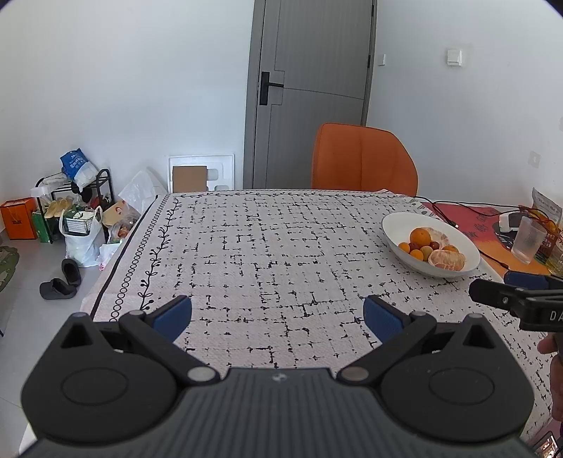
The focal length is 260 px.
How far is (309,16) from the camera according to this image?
131.6 centimetres

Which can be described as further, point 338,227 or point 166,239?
point 338,227

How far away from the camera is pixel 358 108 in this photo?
172.5 cm

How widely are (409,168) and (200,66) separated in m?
1.403

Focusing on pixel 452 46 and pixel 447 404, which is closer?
pixel 447 404

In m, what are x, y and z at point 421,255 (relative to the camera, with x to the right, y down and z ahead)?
(0.238, 0.034, 0.393)

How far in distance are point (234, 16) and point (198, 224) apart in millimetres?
1617

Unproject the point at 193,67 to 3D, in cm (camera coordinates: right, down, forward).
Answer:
(-56.1, -109.0, 138.3)

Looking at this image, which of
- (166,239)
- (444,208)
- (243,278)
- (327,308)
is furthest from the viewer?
(444,208)

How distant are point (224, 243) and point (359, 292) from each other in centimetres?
22.1

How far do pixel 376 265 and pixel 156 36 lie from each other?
6.054ft

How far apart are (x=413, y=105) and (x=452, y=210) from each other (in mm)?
904

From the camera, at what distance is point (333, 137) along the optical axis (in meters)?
0.868

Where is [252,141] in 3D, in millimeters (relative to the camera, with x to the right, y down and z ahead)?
(-184, -643, 1713)

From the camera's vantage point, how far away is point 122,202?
1.564m

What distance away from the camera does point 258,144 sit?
68.30 inches

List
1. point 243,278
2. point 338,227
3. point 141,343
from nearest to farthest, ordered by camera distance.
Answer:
point 141,343
point 243,278
point 338,227

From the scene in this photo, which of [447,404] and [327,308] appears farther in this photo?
[327,308]

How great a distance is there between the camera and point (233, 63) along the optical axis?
1423 millimetres

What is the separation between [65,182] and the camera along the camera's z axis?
4.589ft

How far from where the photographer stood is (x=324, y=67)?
153.3cm

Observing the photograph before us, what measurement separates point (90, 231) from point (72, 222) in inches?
6.75

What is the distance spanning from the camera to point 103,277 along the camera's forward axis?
31.6 centimetres
